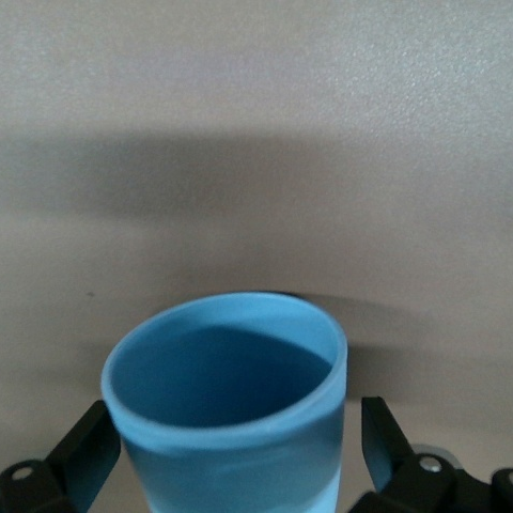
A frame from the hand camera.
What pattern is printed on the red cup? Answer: The cup is not red but plain blue, and no printed pattern is visible on it.
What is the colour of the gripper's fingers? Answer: The gripper's fingers are black.
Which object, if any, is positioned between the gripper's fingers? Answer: A blue cup.
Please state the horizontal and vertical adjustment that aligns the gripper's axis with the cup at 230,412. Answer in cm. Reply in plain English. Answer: To line the gripper up with the cup at 230,412, it should move 0.6 cm left and 0.8 cm down.
